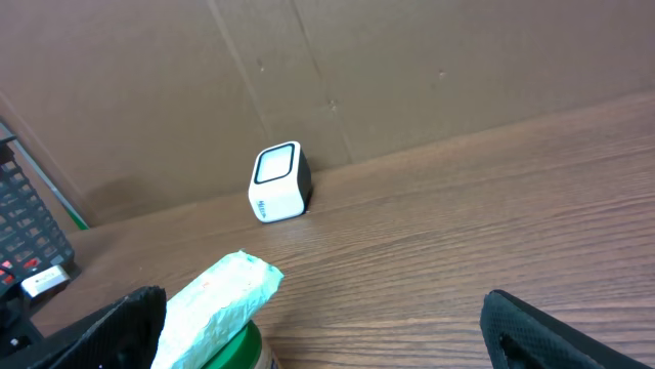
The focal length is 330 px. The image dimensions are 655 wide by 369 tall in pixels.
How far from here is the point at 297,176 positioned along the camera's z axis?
53.1 centimetres

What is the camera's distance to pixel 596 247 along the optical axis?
0.290 meters

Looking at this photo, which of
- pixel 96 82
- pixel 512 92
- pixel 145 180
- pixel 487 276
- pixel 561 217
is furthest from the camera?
pixel 145 180

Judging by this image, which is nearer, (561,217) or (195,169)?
(561,217)

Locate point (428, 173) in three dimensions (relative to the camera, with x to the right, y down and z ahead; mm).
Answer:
(158, -14, 506)

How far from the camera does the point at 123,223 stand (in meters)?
0.848

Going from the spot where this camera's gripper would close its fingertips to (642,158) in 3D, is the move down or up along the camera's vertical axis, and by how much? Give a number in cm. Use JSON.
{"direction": "up", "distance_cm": 6.2}

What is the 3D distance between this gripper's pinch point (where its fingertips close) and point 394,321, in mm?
234

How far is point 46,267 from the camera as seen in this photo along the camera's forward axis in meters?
0.606

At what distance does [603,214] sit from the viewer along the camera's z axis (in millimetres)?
318

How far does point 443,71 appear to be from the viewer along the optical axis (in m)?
0.535

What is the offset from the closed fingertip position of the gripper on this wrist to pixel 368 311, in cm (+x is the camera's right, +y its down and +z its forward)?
(4.3, 8.9, 22.7)

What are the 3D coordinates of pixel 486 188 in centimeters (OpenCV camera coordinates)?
(20.7, 0.6, 42.2)

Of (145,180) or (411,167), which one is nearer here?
(411,167)

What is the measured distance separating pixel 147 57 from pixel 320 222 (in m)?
0.476

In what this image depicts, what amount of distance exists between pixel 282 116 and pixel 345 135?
0.126m

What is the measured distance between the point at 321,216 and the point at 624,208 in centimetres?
35.3

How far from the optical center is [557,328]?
0.068 meters

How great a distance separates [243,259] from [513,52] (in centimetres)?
49.6

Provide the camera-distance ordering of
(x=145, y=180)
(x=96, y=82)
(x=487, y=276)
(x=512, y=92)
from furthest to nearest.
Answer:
(x=145, y=180), (x=96, y=82), (x=512, y=92), (x=487, y=276)

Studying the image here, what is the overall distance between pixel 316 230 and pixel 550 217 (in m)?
0.285

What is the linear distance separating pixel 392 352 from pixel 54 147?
0.944 metres

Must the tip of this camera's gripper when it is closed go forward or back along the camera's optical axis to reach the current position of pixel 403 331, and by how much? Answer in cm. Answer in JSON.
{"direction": "forward", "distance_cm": 19.4}

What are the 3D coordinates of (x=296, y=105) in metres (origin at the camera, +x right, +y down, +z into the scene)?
(-0.053, -0.146, 0.622)

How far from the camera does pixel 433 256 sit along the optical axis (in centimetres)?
35.4

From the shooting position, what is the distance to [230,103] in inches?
25.62

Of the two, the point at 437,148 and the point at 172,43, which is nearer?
the point at 437,148
